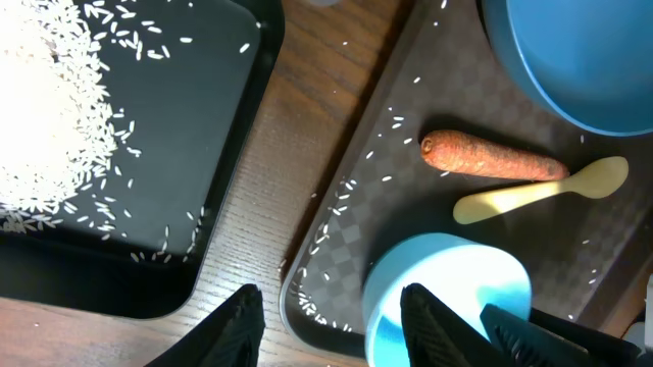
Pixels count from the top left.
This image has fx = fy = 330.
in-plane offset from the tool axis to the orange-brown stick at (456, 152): 0.08 m to the right and 0.00 m up
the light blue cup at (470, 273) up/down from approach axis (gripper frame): 0.09 m down
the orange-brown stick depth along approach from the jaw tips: 0.12 m
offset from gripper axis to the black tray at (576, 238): 0.21 m to the right and 0.09 m down
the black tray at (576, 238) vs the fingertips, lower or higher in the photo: higher
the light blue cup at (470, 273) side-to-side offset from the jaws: 0.10 m to the right
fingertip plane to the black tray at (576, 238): 0.16 m
